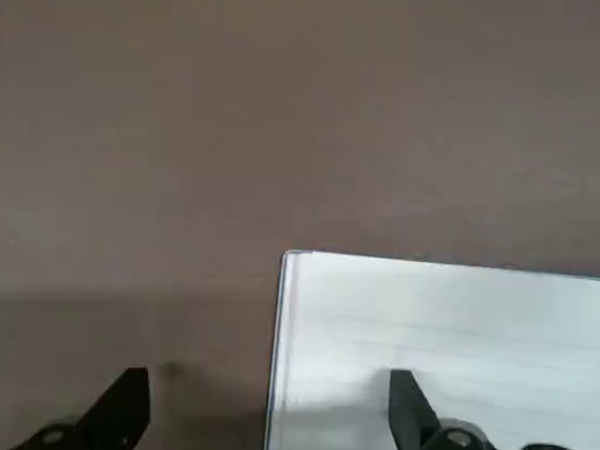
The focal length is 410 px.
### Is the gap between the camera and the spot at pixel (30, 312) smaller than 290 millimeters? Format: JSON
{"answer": true}

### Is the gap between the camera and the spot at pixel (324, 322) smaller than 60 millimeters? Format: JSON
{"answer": false}

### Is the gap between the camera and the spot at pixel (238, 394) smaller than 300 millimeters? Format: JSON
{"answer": true}

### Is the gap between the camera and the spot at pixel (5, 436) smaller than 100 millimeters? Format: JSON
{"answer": false}

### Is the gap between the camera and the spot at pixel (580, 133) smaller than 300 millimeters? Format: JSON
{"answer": true}

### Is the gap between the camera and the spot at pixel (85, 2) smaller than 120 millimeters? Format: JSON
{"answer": false}

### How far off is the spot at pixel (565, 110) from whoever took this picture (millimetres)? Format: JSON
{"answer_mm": 169}

